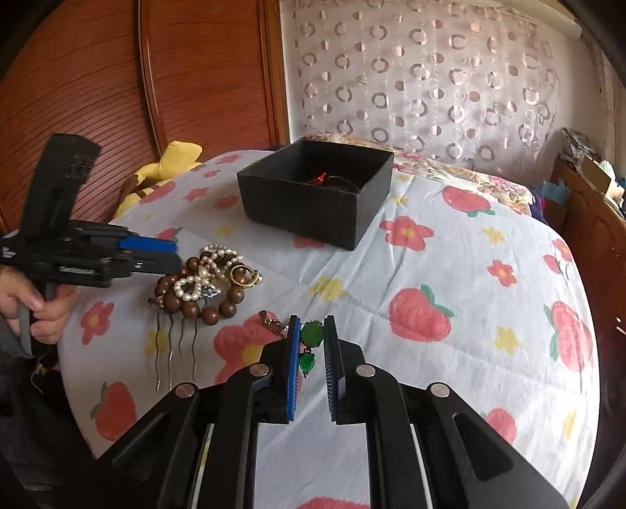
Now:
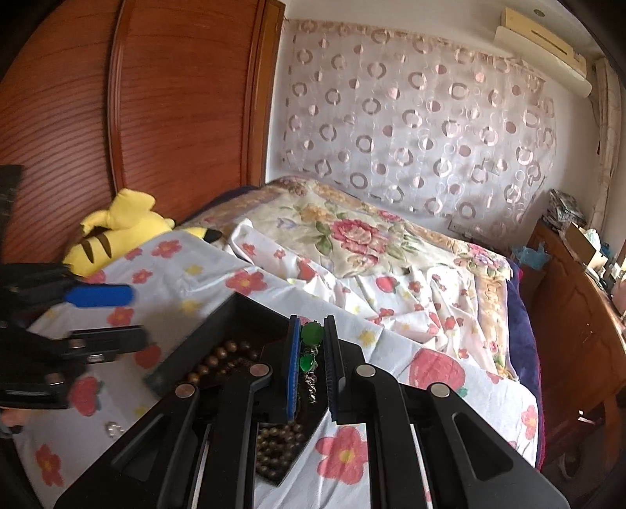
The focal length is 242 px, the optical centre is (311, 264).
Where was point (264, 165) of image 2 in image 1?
[288, 130]
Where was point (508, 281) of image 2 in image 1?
[530, 205]
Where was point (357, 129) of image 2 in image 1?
[371, 88]
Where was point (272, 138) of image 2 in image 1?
[291, 108]
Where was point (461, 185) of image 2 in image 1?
[477, 129]
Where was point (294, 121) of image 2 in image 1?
[310, 88]
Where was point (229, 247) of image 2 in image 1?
hidden
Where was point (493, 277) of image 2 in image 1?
[515, 201]
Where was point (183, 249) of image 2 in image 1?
[244, 156]
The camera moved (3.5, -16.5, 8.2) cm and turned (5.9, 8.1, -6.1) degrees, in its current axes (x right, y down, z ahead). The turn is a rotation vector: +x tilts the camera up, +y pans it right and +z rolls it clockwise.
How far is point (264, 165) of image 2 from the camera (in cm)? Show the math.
Same point in image 1: (288, 130)
Lens distortion: too large to triangulate
Estimated depth: about 208.1 cm
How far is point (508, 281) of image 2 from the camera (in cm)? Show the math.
Same point in image 1: (530, 205)
Lens distortion: too large to triangulate
Estimated depth: about 82.3 cm
